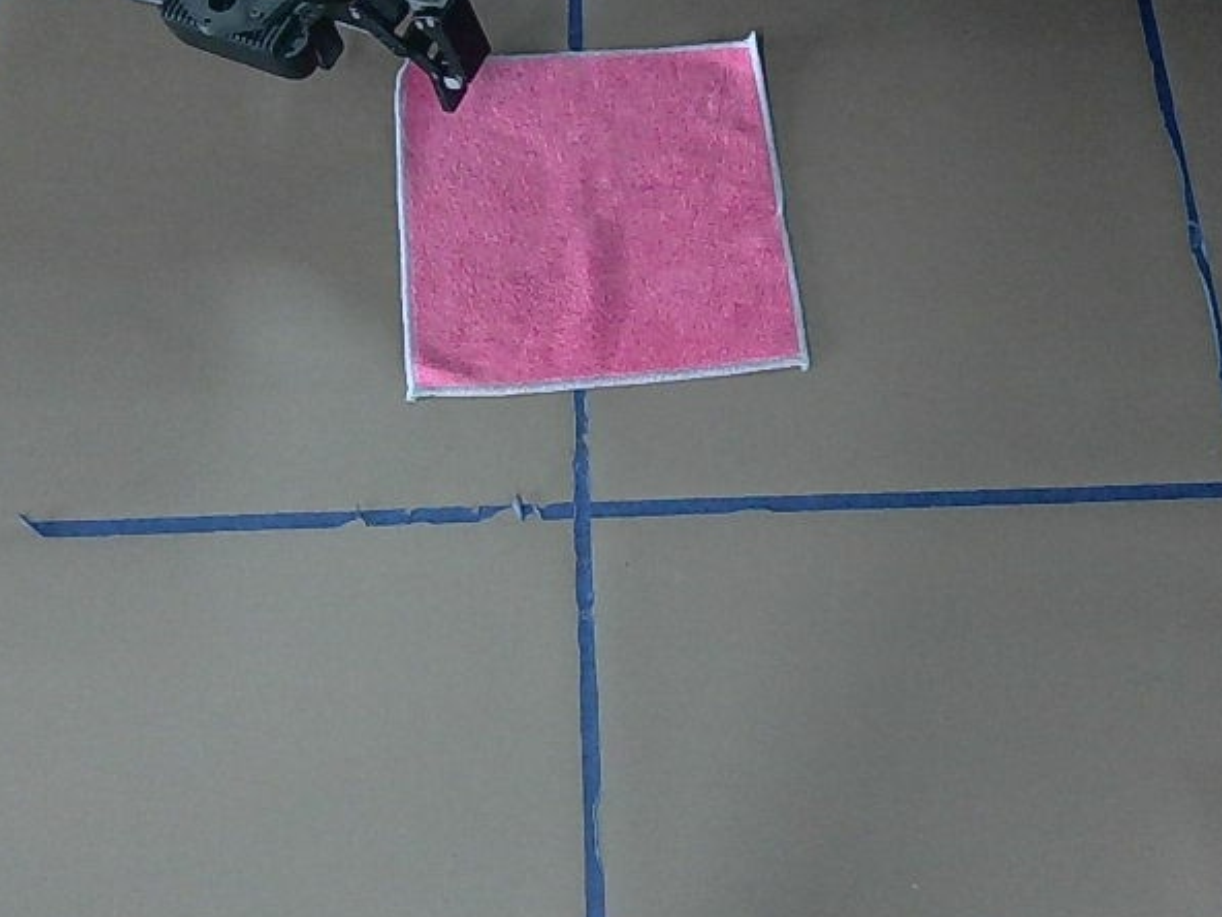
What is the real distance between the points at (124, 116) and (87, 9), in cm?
9.5
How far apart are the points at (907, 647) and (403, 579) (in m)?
0.290
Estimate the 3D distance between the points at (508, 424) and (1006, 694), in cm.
32.7
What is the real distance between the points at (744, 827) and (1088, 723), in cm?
20.3
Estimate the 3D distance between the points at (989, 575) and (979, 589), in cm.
1.3
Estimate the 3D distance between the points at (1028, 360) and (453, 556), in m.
0.371
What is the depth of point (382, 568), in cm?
81.6
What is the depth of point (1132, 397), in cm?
88.2
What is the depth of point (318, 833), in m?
0.756
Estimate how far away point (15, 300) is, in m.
0.877
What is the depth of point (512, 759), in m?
0.778
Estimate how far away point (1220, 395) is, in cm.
88.5
